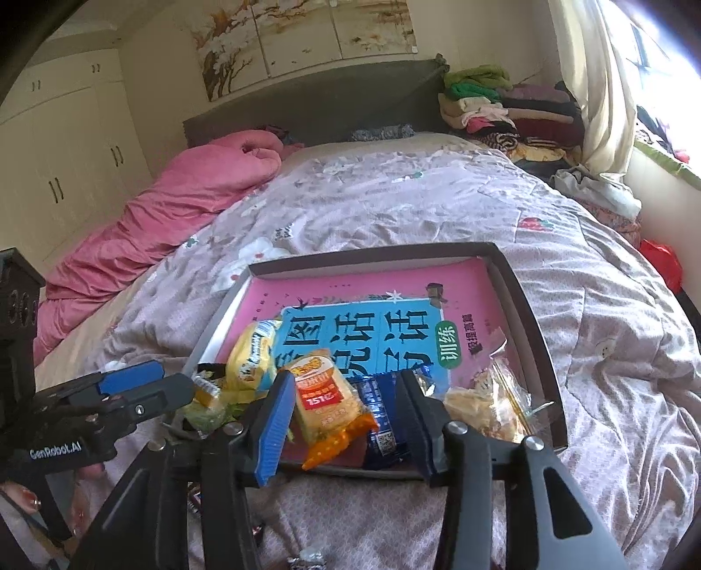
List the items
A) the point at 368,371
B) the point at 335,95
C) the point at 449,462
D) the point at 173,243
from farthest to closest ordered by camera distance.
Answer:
the point at 335,95, the point at 173,243, the point at 368,371, the point at 449,462

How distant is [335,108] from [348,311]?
1.908 metres

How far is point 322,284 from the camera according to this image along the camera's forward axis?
1.023 ft

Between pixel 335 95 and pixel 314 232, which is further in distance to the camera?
pixel 335 95

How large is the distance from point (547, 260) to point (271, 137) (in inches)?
52.90

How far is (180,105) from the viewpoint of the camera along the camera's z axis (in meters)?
1.587

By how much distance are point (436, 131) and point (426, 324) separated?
1881 millimetres

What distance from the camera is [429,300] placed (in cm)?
25.7

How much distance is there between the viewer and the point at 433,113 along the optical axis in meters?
1.475

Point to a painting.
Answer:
(306,39)

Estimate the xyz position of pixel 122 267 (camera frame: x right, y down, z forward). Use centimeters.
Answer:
(-57.0, -9.9, 49.9)

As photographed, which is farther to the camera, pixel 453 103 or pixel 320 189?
pixel 453 103

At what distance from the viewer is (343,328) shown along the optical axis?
0.255 meters

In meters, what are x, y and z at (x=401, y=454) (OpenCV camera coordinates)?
(0.032, 0.088, 0.141)

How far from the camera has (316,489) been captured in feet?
0.475

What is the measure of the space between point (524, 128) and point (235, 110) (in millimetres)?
2090

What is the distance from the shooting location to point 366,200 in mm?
526

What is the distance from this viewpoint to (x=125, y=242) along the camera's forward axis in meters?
0.498
